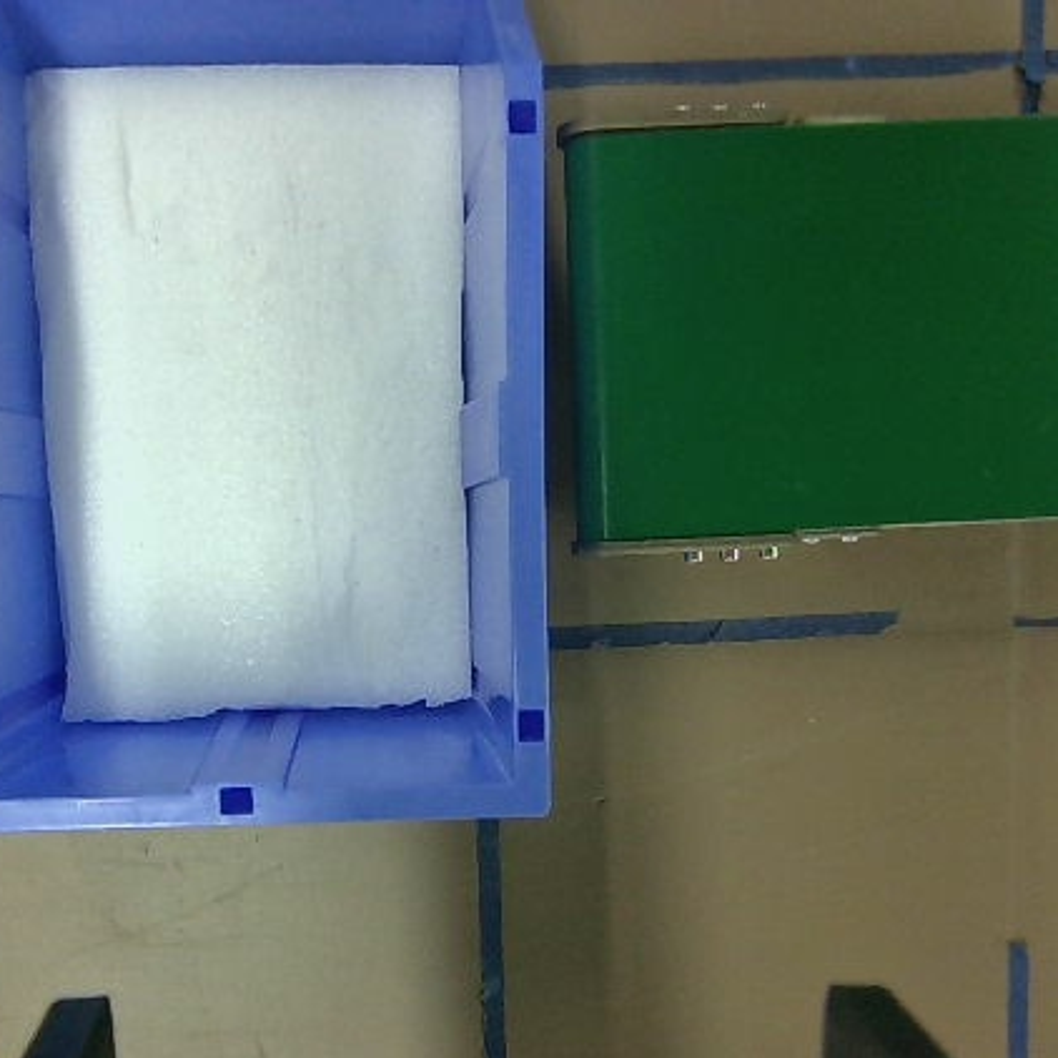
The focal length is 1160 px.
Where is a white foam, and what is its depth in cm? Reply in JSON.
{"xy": [249, 226], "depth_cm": 46.3}
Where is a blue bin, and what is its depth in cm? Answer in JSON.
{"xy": [3, 765], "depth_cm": 40.7}
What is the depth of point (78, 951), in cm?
51.8
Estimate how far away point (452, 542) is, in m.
0.475
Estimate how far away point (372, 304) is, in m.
0.466
